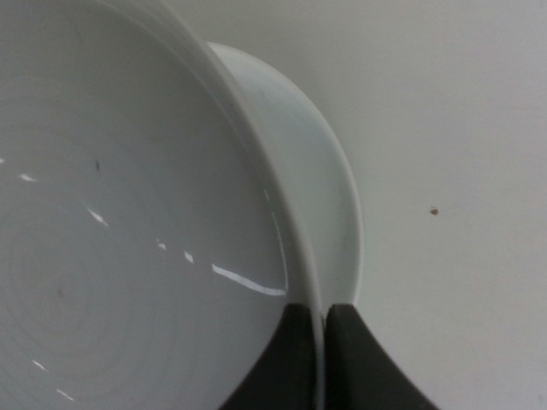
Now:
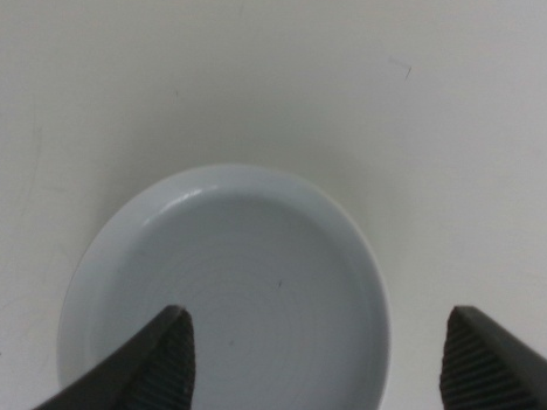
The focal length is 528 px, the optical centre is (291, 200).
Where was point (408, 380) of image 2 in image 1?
[401, 247]
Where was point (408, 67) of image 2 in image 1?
out of view
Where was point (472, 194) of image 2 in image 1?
[444, 21]
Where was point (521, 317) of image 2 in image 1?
[519, 151]
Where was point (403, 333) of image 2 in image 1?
[388, 197]
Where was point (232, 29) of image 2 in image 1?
out of view
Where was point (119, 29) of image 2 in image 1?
out of view
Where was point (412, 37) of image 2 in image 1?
out of view
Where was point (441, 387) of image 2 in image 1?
on the gripper
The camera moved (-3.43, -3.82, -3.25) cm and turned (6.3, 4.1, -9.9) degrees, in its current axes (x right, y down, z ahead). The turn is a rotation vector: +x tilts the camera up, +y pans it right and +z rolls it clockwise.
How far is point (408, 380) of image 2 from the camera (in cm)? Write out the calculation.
Match in image 1: (401, 247)
Lens distortion: small
Corrected for the turn = (401, 247) rotated by (-6.3, -4.1, 9.9) degrees = (349, 320)
Parallax in y = 320 - 380 = -60 px
Pixels from centre = 320 - 200 = 120 px
Depth = (focal length * move down - pixels from centre * move ahead) / parallax = (528 * (-3.82) - 120 * (-3.25)) / (-60) = (-2016.96 - (-390)) / (-60) = -1626.96 / (-60) = 27.1 cm
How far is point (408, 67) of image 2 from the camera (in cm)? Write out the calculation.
Match in image 1: out of view, so can't triangulate
Depth: about 29.7 cm
